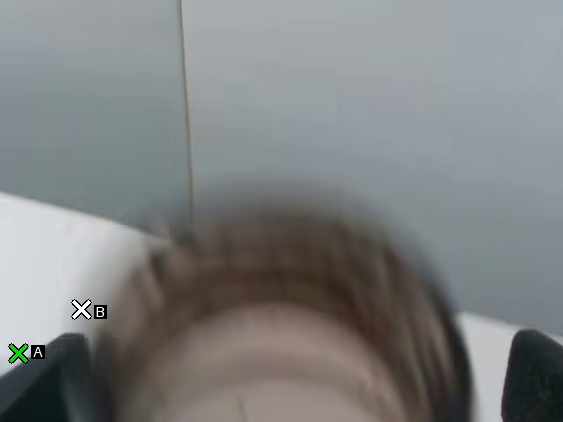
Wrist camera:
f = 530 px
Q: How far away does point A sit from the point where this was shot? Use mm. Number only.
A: 307
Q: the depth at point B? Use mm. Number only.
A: 338
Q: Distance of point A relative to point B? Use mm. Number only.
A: 44
